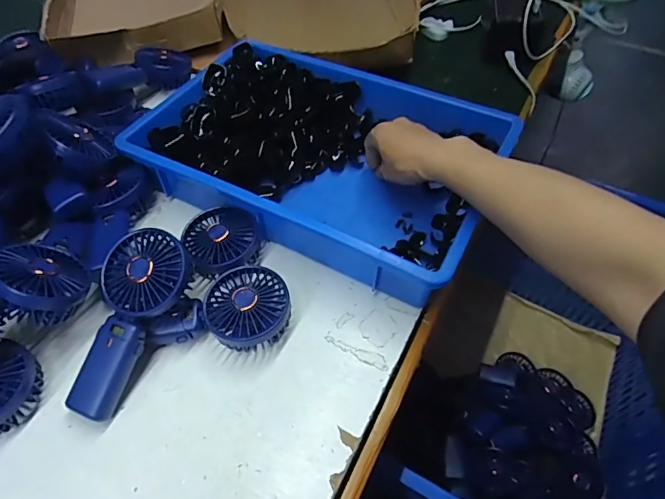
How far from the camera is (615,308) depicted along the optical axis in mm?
357

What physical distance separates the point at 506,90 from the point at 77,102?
2.321ft

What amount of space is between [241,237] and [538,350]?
91.0 cm

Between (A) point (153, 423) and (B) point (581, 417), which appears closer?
(A) point (153, 423)

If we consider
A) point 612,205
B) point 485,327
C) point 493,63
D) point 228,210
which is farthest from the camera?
point 485,327

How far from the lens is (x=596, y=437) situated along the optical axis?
104.3cm

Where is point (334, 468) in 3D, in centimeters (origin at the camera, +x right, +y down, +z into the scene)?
(0.1, 19.3, 40.5)

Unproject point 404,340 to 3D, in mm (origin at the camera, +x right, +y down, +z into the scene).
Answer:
(75, 95, 485)

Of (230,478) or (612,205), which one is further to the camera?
(230,478)

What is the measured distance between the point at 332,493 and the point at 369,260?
21.3 cm

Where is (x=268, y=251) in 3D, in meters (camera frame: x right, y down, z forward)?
(-0.079, 0.002, 0.555)

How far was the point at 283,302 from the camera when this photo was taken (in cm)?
46.1

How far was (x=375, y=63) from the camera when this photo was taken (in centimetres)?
74.1

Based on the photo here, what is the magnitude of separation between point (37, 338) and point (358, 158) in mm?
454

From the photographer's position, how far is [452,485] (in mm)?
853

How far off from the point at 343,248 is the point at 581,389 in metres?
0.91

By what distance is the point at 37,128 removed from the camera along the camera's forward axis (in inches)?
18.84

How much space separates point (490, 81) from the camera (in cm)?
84.6

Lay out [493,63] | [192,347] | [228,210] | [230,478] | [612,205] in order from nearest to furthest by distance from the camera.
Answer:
[612,205] → [230,478] → [192,347] → [228,210] → [493,63]

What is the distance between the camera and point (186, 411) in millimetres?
432

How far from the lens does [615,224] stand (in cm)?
35.0

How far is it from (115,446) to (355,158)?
45.6 cm

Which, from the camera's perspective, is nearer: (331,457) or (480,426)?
(331,457)
